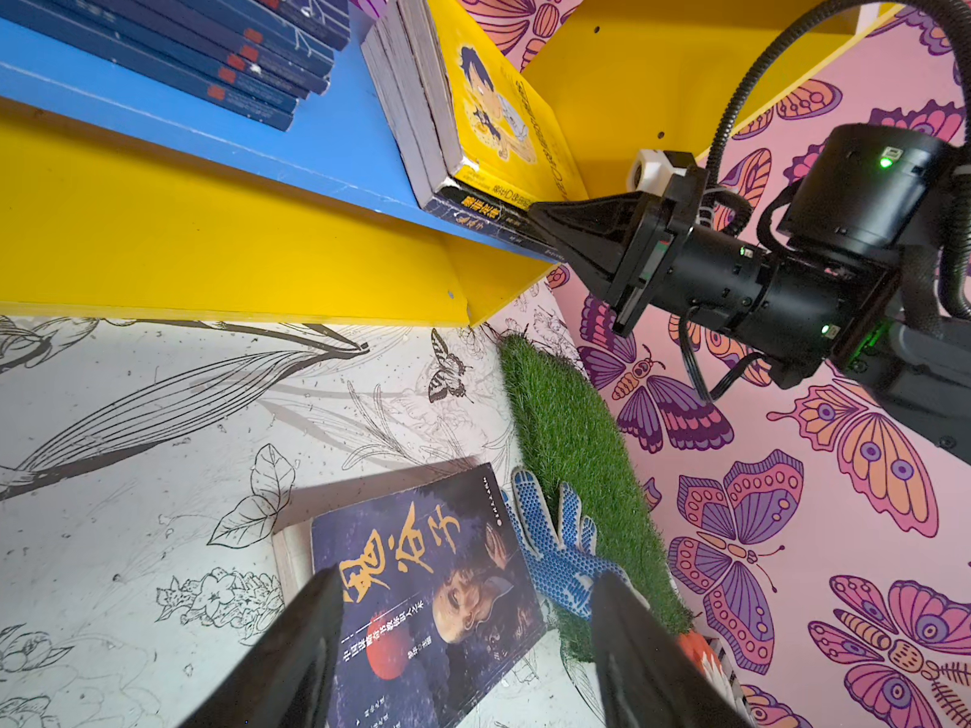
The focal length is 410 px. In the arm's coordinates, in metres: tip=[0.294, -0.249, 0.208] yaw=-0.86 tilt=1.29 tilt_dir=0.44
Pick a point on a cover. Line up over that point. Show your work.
Cover: at (441, 613)
Spot straight below the gripper: (185, 679)
Gap right in the image ≈ 0.148 m
Gap up in the image ≈ 0.044 m
Image right, in the arm's axes = (cos(yaw), sin(yaw)) = (cos(-0.86), sin(-0.86)) = (0.652, -0.758)
Image up, in the arm's axes = (-sin(yaw), cos(yaw)) = (0.758, 0.652)
Move = gap right × image right + gap up × image up = 0.148 × (0.652, -0.758) + 0.044 × (0.758, 0.652) = (0.130, -0.083) m
Goal = tip + move = (0.294, -0.249) + (0.130, -0.083) = (0.424, -0.332) m
Distance to move = √(0.130² + (-0.083)²) = 0.154 m
Already lined up (within 0.02 m)? 0.154 ≥ 0.02, so no
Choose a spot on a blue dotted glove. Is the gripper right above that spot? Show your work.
Blue dotted glove: at (564, 564)
Spot straight below the gripper: (185, 679)
Gap right in the image ≈ 0.286 m
Gap up in the image ≈ 0.098 m
Image right, in the arm's axes = (cos(yaw), sin(yaw)) = (cos(-0.86), sin(-0.86)) = (0.652, -0.758)
Image up, in the arm's axes = (-sin(yaw), cos(yaw)) = (0.758, 0.652)
Move = gap right × image right + gap up × image up = 0.286 × (0.652, -0.758) + 0.098 × (0.758, 0.652) = (0.261, -0.153) m
Goal = tip + move = (0.294, -0.249) + (0.261, -0.153) = (0.555, -0.402) m
Distance to move = √(0.261² + (-0.153)²) = 0.303 m
Lined up (within 0.02 m)? 0.303 ≥ 0.02, so no
